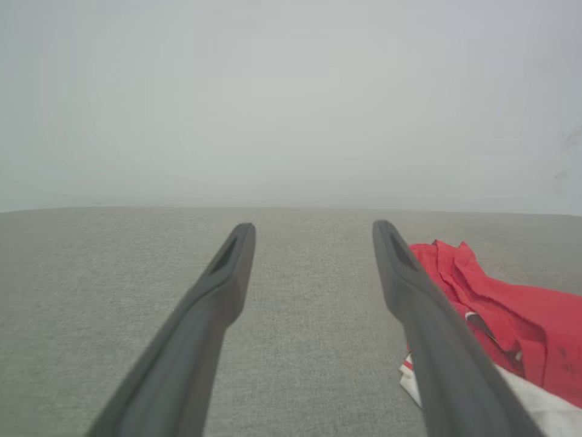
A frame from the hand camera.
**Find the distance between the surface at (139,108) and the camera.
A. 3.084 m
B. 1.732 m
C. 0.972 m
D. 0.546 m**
D

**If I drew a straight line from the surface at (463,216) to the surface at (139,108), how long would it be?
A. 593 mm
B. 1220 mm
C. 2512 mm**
A

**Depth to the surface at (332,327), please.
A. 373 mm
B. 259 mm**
B

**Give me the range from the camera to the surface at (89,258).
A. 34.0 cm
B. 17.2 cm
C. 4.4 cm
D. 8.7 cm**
A

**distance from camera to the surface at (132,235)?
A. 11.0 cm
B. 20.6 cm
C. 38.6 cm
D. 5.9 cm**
C

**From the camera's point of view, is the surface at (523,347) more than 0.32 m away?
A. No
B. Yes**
A

